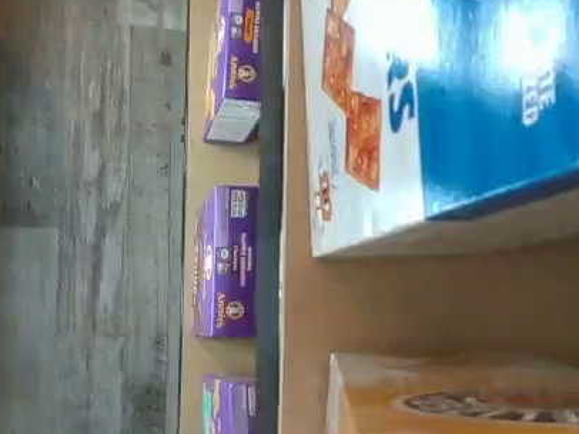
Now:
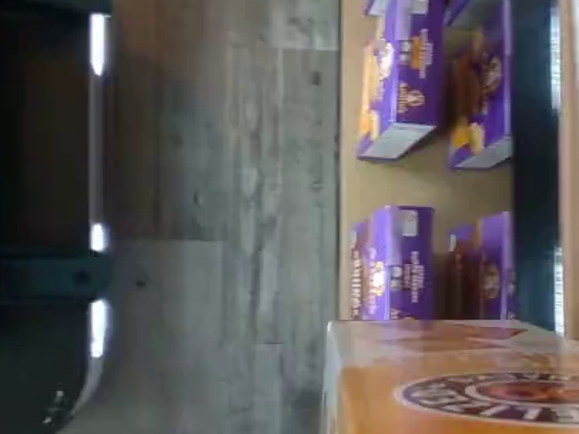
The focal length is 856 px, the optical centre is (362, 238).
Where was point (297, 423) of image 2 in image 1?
[138, 420]
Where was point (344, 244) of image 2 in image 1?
[188, 231]
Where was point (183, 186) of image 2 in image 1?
[16, 168]
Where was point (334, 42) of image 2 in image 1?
[184, 20]
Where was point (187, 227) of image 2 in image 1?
[20, 213]
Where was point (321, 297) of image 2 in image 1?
[168, 287]
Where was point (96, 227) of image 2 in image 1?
out of view
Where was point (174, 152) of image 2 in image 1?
[7, 131]
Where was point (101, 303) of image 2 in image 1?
out of view
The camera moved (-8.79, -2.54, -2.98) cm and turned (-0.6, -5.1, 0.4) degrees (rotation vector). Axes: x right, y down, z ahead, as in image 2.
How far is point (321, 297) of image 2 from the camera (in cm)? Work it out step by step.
In image 1: (168, 287)
Lens distortion: small
With the camera's turn undone = (168, 287) rotated by (0.6, 5.1, -0.4) degrees = (247, 278)
Disparity in x = 247 - 321 = -74 px
Pixels from centre = 247 - 362 = -115 px
Depth = (focal length × move right - pixels from centre × move ahead) / disparity = (856 × (-8.79) - (-115) × (-2.98)) / (-74) = (-7524.24 - 342.7) / (-74) = -7866.94 / (-74) = 106.3 cm
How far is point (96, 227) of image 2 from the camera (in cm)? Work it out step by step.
In image 1: out of view, so can't triangulate
Depth by eye ≈ 72.7 cm
